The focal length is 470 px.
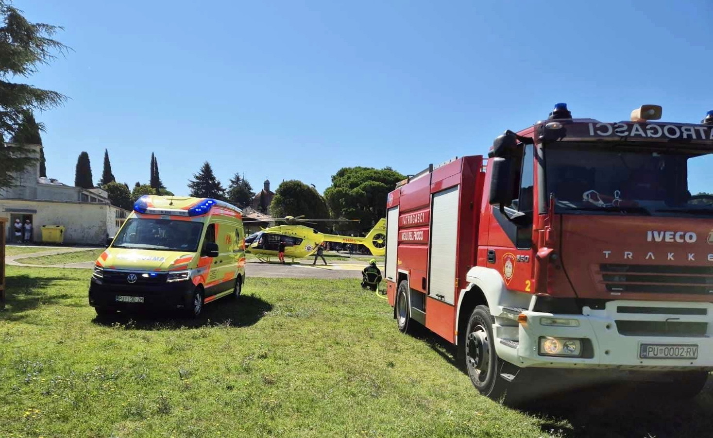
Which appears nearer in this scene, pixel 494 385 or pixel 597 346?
pixel 597 346

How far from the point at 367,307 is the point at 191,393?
7.50 metres

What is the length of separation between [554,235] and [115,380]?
4.80 m

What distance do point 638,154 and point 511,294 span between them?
183cm

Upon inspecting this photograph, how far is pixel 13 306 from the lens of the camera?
986cm

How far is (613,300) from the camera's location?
163 inches

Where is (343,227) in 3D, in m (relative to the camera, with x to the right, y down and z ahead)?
(-1.62, 1.07, 58.94)

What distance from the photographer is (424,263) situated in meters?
7.57

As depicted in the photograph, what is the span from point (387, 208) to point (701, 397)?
7.16 meters

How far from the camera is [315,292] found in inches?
578

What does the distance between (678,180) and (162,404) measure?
540 centimetres

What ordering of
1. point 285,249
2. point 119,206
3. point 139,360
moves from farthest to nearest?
1. point 119,206
2. point 285,249
3. point 139,360

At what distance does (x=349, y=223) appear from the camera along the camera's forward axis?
5816cm

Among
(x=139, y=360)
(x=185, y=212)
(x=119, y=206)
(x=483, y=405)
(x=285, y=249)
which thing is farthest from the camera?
(x=119, y=206)

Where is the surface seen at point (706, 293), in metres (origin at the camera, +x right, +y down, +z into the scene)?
(3.13, 0.67, 4.19)

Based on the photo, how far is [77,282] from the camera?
47.1 ft

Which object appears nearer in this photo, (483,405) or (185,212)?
(483,405)

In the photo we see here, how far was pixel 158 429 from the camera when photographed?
3.95 m

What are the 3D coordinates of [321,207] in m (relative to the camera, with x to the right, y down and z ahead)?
(-4.09, -1.34, 55.16)

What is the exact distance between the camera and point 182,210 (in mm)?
9766

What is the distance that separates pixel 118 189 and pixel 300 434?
80.6 metres

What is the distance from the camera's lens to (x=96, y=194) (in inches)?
2085

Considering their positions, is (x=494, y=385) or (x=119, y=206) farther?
(x=119, y=206)
